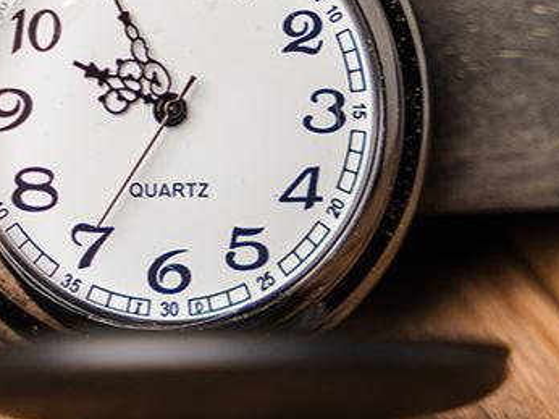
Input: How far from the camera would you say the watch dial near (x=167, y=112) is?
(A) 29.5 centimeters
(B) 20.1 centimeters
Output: B
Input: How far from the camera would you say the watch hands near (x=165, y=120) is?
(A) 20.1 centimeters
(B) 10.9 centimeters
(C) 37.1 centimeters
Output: A
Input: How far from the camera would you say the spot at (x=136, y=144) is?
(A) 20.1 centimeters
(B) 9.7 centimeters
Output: A
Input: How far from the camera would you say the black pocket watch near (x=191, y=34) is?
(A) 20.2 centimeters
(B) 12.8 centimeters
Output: A
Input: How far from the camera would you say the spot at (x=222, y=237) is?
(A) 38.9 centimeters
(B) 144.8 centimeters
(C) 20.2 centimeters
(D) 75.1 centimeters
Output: C
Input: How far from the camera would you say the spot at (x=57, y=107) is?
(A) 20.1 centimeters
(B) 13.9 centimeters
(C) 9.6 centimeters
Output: A
